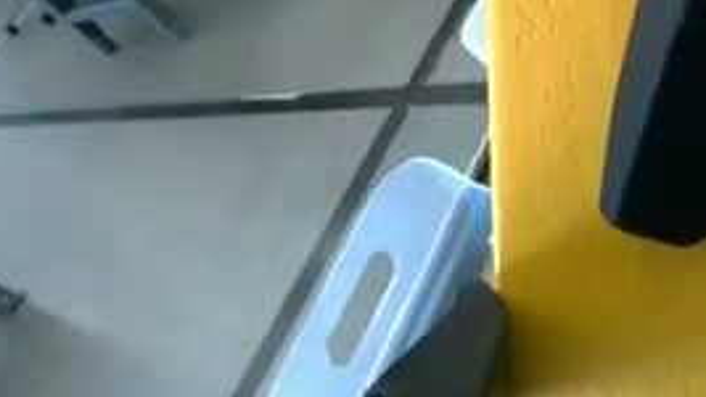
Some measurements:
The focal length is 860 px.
**If you measured straight from the block at <612, 393> to pixel <315, 99> with a ruler, what would you get? (in meters) Answer in JSON.**
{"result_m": 2.62}

**Is it the block at <612, 393> or pixel <191, 43> that's closer to the camera? Answer in JSON.**
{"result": "block at <612, 393>"}

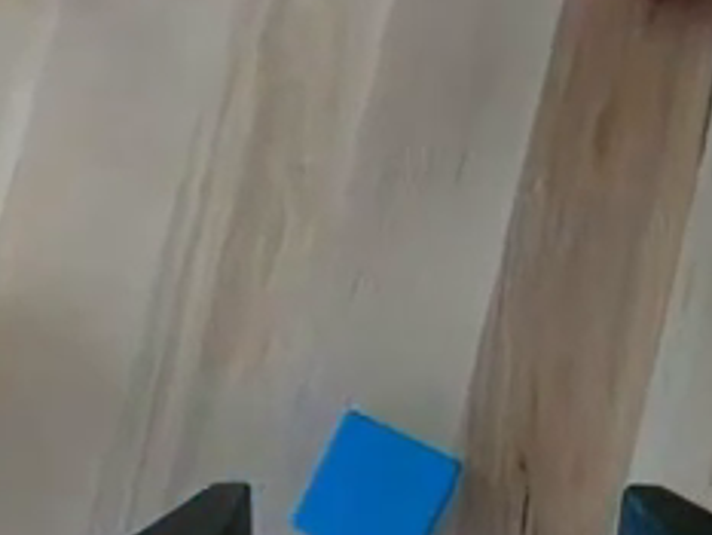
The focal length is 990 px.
**If you measured straight from pixel <517, 285> to the small blue cube at <377, 493> with a ruler, what would you get? (in meters) Answer in JSON.**
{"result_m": 0.07}

**Is it pixel <517, 285> or the small blue cube at <377, 493> that's closer to the camera? Answer in JSON.**
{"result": "small blue cube at <377, 493>"}

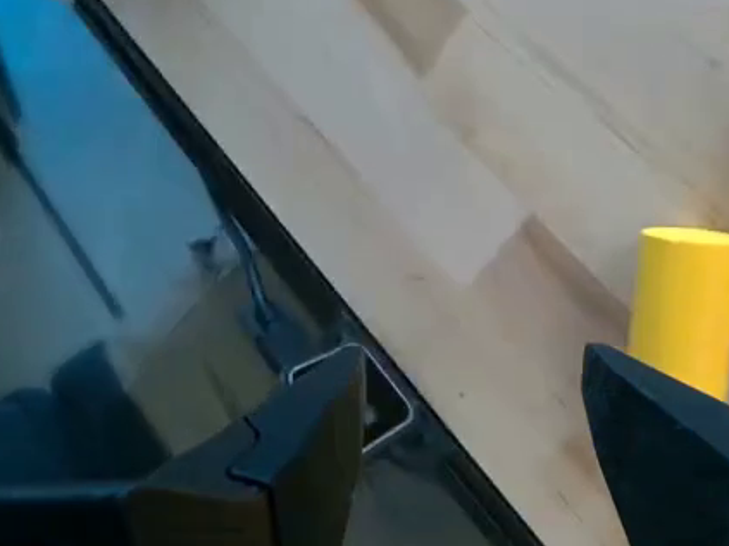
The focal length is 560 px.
**If you measured straight from the yellow cylinder at <690, 305> to pixel <507, 12> with a ruler, what would you get? (in meters) Answer in JSON.**
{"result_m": 0.12}

**Is it the yellow cylinder at <690, 305> or pixel <99, 288> that's closer to the camera? Answer in JSON.**
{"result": "yellow cylinder at <690, 305>"}

